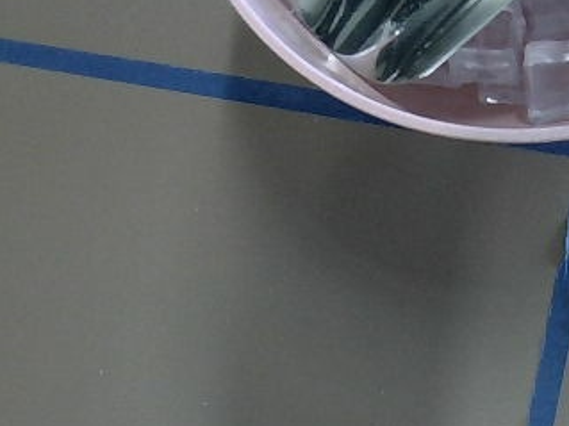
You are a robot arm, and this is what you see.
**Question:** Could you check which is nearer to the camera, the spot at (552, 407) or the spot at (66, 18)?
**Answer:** The spot at (552, 407).

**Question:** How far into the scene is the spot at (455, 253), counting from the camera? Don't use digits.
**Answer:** Thirty-two centimetres.

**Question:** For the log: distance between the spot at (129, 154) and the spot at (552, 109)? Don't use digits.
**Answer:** Eighteen centimetres.

